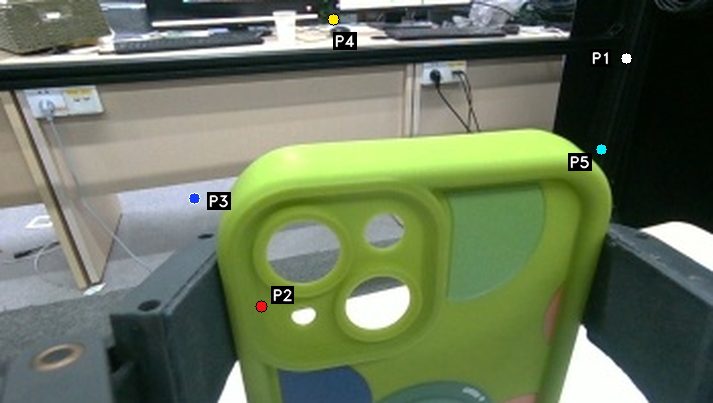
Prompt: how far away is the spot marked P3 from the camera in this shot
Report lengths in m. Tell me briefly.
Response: Around 2.25 metres.

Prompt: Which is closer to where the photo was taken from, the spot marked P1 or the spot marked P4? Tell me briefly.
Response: Going with the spot marked P1.

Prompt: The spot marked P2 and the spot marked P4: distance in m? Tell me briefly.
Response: About 1.84 metres.

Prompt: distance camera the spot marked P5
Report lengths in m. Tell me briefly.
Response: Roughly 1.32 metres.

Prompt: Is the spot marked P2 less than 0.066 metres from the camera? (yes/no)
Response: no

